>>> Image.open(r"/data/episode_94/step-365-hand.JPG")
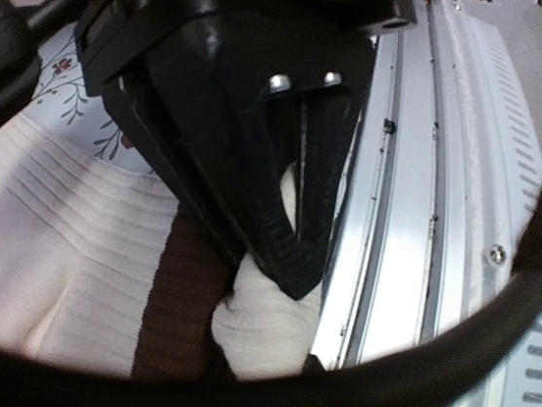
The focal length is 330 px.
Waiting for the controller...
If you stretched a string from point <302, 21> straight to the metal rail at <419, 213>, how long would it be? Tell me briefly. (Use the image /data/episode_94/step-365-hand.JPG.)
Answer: About 10.6 cm, straight-line.
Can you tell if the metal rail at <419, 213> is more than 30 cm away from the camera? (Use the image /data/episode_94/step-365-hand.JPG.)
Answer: No
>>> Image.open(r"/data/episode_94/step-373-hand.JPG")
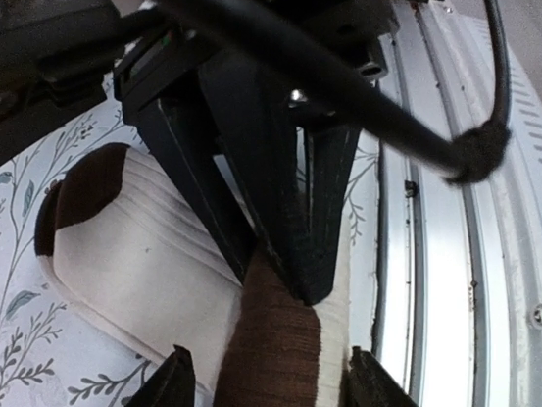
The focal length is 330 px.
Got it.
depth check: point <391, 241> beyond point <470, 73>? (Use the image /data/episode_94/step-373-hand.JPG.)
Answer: No
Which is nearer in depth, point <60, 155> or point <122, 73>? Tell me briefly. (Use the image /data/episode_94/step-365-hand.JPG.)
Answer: Looks like point <122, 73>.
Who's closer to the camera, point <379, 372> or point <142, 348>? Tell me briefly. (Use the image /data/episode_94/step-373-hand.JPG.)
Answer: Point <379, 372> is nearer.
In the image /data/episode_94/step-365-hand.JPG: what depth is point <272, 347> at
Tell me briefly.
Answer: Point <272, 347> sits about 8.3 cm away.
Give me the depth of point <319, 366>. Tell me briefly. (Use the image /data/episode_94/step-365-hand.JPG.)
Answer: 8.8 cm from the camera.
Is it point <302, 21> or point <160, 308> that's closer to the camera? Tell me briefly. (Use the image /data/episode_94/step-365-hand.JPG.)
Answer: That would be point <302, 21>.
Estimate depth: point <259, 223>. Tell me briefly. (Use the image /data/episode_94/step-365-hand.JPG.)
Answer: Around 7.9 cm.
